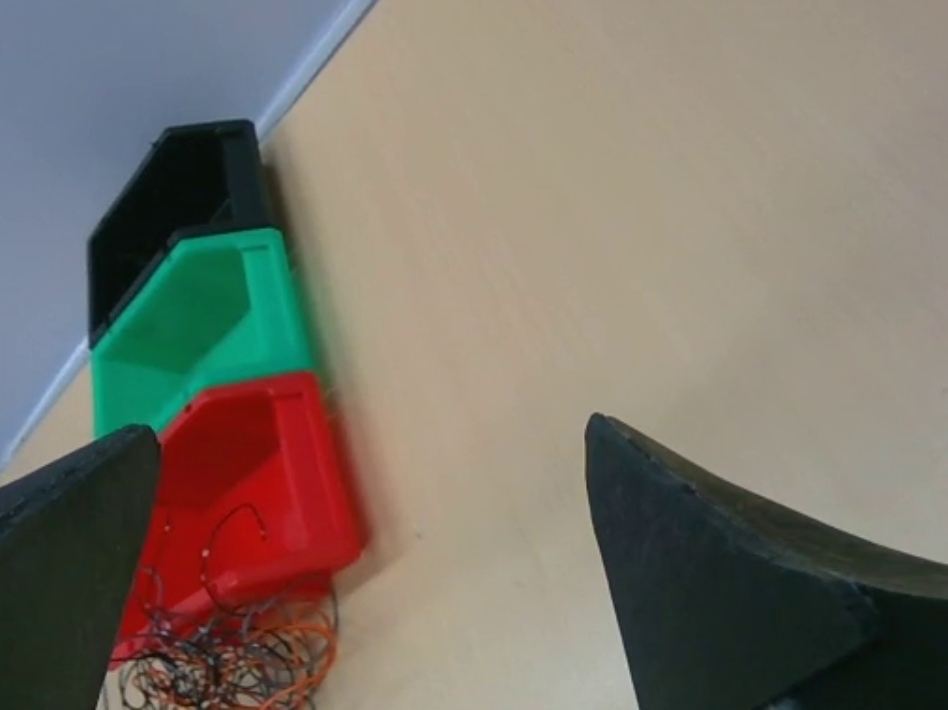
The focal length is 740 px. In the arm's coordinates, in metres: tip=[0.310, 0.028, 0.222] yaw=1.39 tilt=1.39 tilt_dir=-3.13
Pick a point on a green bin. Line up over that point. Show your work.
Green bin: at (214, 319)
Going straight down, the gripper lands at: (770, 544)
Offset right in the picture ≈ -0.348 m
Offset up in the picture ≈ 0.208 m
Picture right, in the arm's axes = (cos(yaw), sin(yaw)) = (cos(1.39), sin(1.39)) = (0.180, 0.984)
Picture up, in the arm's axes = (-sin(yaw), cos(yaw)) = (-0.984, 0.180)
Move = offset right * picture right + offset up * picture up = -0.348 * (0.180, 0.984) + 0.208 * (-0.984, 0.180) = (-0.267, -0.305) m
Target = tip + move = (0.310, 0.028) + (-0.267, -0.305) = (0.043, -0.277) m
Length of the move = sqrt((-0.267)^2 + (-0.305)^2) = 0.405 m
Already lined up (within 0.02 m)? 0.405 >= 0.02, so no
